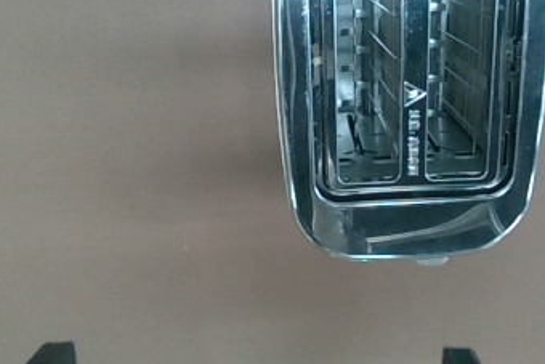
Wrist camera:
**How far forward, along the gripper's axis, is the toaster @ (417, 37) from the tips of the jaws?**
19.2 cm

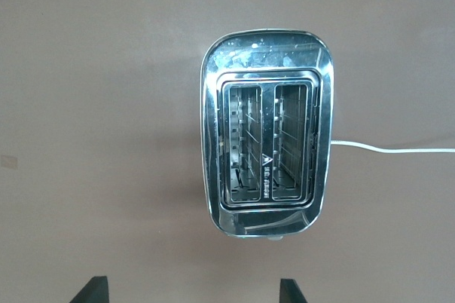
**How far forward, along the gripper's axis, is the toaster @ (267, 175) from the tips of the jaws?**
20.2 cm

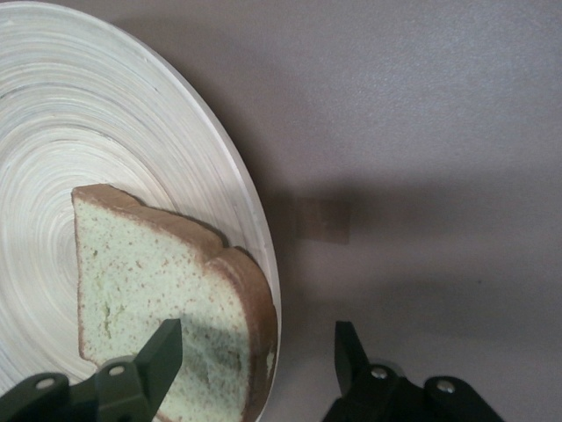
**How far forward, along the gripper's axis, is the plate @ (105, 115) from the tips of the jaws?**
4.0 cm

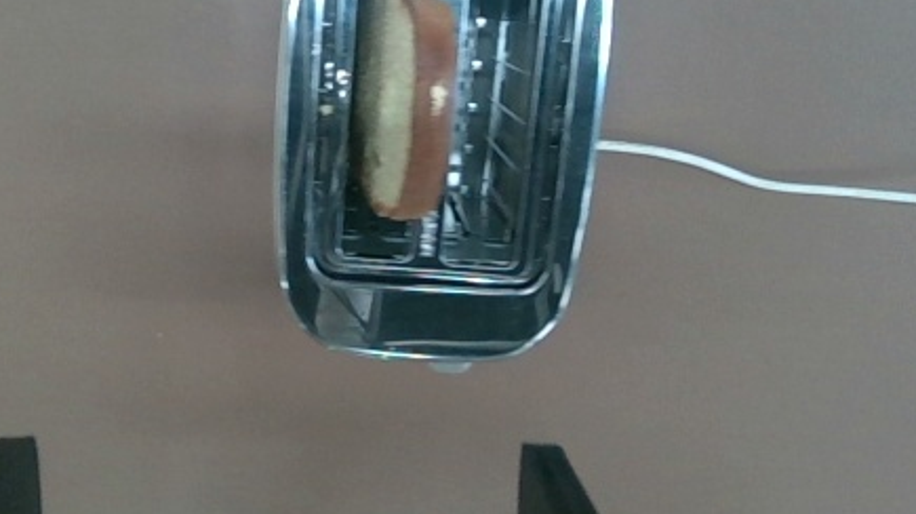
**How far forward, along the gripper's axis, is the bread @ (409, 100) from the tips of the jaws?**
18.7 cm

